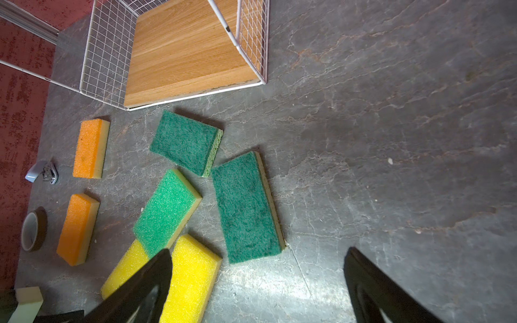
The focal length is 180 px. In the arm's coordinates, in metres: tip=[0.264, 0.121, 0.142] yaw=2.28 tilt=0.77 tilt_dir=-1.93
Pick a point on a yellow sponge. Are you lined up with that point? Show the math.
Yellow sponge: pixel (196, 264)
Going straight down, the gripper lands at: (301, 224)
Error right in the image ≈ -0.134 m
Error up in the image ≈ -0.052 m
Image right, in the arm's axes = (cos(yaw), sin(yaw)) = (cos(2.28), sin(2.28)) = (-0.651, 0.759)
Image up, in the arm's axes = (-sin(yaw), cos(yaw)) = (-0.759, -0.651)
Move = error right × image right + error up × image up = -0.134 × (-0.651, 0.759) + (-0.052) × (-0.759, -0.651) = (0.127, -0.068) m
Target = tip + move = (0.264, 0.121) + (0.127, -0.068) = (0.391, 0.053) m
Distance to move = √(0.127² + (-0.068)²) = 0.144 m
Lined up (within 0.02 m)? 0.144 ≥ 0.02, so no
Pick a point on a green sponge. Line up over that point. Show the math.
Green sponge: pixel (252, 232)
Going straight down, the gripper lands at: (301, 224)
Error right in the image ≈ -0.054 m
Error up in the image ≈ -0.009 m
Image right, in the arm's axes = (cos(yaw), sin(yaw)) = (cos(2.28), sin(2.28)) = (-0.651, 0.759)
Image up, in the arm's axes = (-sin(yaw), cos(yaw)) = (-0.759, -0.651)
Move = error right × image right + error up × image up = -0.054 × (-0.651, 0.759) + (-0.009) × (-0.759, -0.651) = (0.042, -0.035) m
Target = tip + move = (0.264, 0.121) + (0.042, -0.035) = (0.306, 0.086) m
Distance to move = √(0.042² + (-0.035)²) = 0.055 m
Lined up already (within 0.02 m)? 0.055 ≥ 0.02, so no
